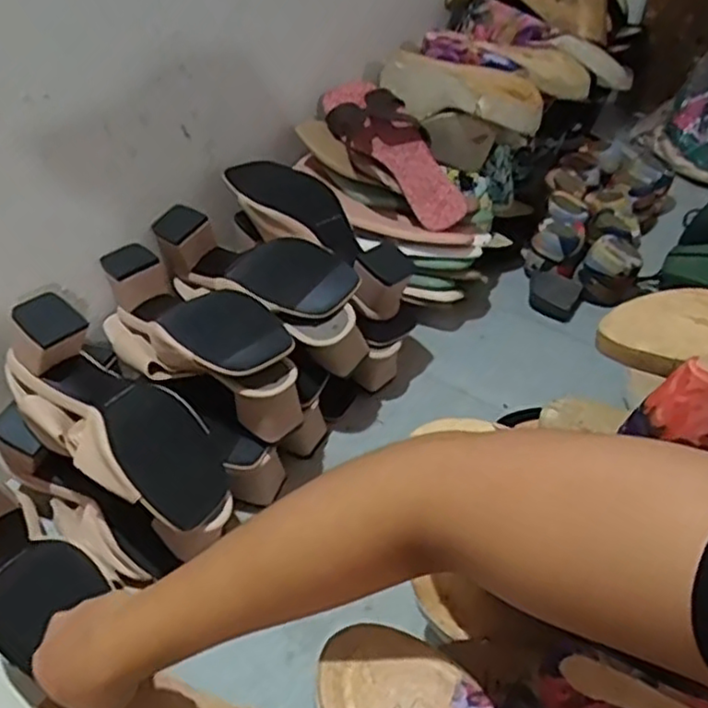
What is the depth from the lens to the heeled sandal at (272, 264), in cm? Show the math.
Edge pixels: (151, 225), (354, 293)
Actual span across the line of sight ≈ 22.2 cm
Span in pixels = √((354 − 151)² + (293 − 225)²) = 214 px
Focal length ≈ 690 px
Distance = focal length × actual span ÷ span in pixels = 690 × 22.2 ÷ 214 = 71.6 cm
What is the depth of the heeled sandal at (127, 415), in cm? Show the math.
Edge pixels: (16, 333), (229, 516)
Actual span across the line of sight ≈ 24.0 cm
Span in pixels = √((229 − 16)² + (516 − 333)²) = 281 px
Distance = focal length × actual span ÷ span in pixels = 690 × 24.0 ÷ 281 = 58.9 cm
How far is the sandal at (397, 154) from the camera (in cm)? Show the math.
Edge pixels: (344, 84), (449, 228)
Actual span across the line of sight ≈ 21.5 cm
Span in pixels = √((449 − 344)² + (228 − 84)²) = 178 px
Distance = focal length × actual span ÷ span in pixels = 690 × 21.5 ÷ 178 = 83.3 cm
